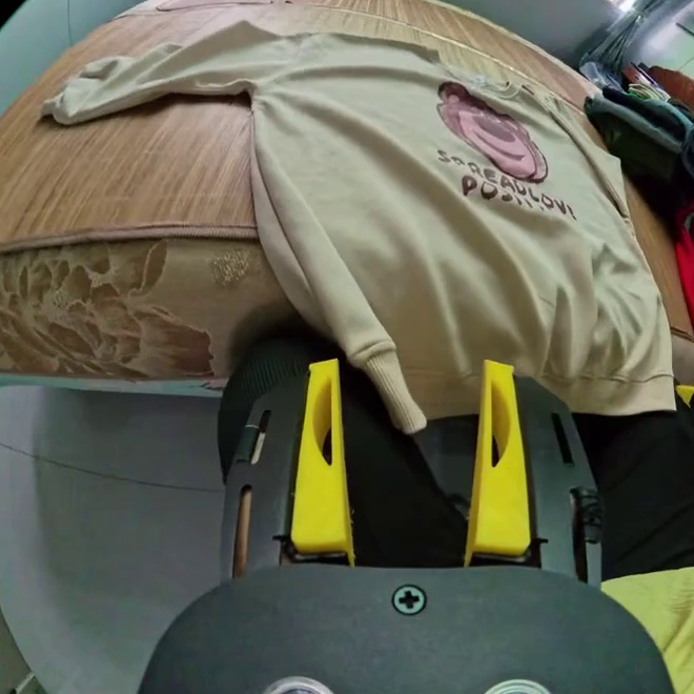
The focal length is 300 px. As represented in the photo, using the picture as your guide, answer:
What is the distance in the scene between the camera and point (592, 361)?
11.92 inches

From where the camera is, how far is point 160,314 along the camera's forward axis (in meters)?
0.24

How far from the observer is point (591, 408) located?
0.28 m

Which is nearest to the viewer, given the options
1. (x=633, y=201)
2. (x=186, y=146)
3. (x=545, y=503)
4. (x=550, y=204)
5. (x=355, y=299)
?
(x=545, y=503)

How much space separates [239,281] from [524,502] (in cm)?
24.1

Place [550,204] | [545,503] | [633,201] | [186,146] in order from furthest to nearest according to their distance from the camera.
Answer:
[633,201]
[550,204]
[186,146]
[545,503]

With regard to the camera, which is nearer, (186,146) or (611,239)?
(186,146)

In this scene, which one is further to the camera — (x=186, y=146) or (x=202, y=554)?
(x=202, y=554)

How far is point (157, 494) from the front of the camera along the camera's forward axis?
0.64 m

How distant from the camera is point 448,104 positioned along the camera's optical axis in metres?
0.36

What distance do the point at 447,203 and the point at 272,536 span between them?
1.032 feet

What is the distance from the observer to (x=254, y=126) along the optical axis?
0.885 feet

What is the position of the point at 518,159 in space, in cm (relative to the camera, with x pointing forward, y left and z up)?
(36.1, -25.1, 30.3)

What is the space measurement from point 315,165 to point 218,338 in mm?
188

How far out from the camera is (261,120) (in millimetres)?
273

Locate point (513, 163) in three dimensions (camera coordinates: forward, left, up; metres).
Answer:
(0.351, -0.233, 0.283)

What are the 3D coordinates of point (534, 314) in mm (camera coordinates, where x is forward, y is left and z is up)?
(271, -195, 37)

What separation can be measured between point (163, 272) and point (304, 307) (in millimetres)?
129

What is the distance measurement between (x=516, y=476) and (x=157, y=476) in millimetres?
858

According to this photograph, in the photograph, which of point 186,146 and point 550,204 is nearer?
point 186,146

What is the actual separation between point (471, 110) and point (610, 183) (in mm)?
365

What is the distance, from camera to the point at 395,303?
0.24 meters

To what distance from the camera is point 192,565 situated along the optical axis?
0.59 metres
